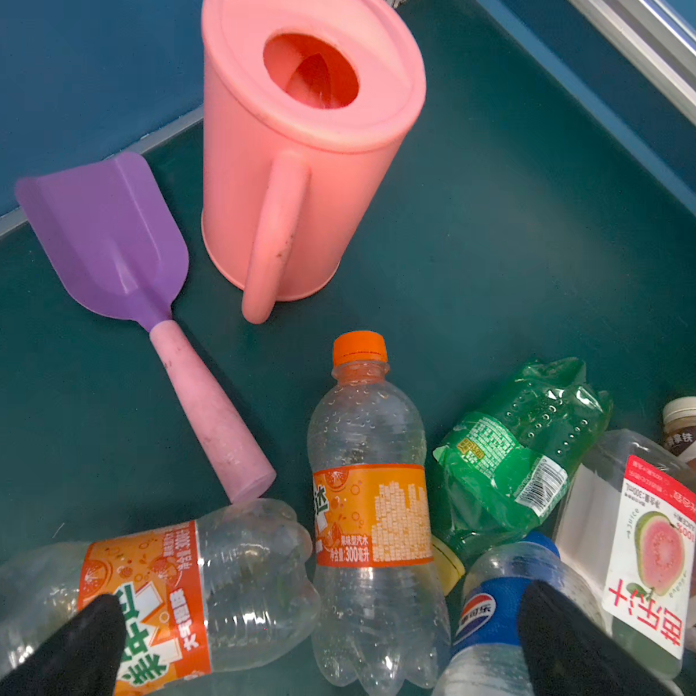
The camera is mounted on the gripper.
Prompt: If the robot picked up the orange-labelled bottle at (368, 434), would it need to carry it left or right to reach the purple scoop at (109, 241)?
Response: Left

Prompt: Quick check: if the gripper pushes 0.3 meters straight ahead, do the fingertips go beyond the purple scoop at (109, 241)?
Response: Yes

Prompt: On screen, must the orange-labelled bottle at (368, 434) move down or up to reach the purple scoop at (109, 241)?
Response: Up

